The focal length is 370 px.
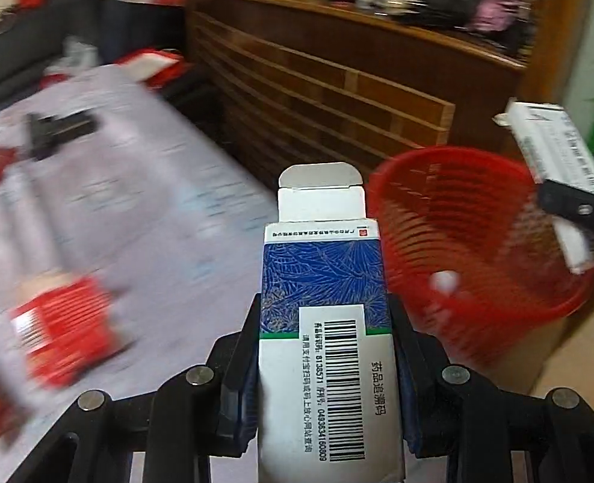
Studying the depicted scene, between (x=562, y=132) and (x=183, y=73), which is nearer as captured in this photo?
(x=562, y=132)

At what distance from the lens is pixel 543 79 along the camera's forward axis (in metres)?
0.404

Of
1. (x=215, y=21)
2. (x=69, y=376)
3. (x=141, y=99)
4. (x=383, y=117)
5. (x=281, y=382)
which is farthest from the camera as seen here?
(x=215, y=21)

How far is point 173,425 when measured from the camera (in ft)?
0.215

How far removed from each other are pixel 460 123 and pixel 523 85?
0.141 metres

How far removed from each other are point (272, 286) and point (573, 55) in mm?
620

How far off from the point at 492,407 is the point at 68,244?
1.172 feet

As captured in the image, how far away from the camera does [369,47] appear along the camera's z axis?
58.9cm

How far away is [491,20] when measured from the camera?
0.448m

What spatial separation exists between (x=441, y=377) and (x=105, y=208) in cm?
35.7

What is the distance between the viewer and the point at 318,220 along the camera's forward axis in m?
0.111

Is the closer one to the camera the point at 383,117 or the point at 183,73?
the point at 383,117

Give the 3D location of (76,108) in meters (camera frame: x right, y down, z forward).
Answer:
(-0.362, -0.202, 0.492)

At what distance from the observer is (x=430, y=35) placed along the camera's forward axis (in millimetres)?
490

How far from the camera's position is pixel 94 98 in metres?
0.511

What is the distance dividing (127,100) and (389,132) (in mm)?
478

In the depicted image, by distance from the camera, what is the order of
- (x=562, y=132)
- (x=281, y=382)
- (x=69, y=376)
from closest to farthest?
1. (x=281, y=382)
2. (x=562, y=132)
3. (x=69, y=376)

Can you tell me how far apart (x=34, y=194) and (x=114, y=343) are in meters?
0.241

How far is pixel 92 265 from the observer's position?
0.292 m

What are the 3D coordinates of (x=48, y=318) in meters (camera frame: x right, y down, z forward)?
(-0.194, 0.063, 0.237)

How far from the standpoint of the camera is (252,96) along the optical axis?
94.3cm

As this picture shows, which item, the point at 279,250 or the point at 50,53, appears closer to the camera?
the point at 279,250

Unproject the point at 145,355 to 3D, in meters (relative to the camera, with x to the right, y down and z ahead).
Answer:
(-0.107, 0.081, 0.239)
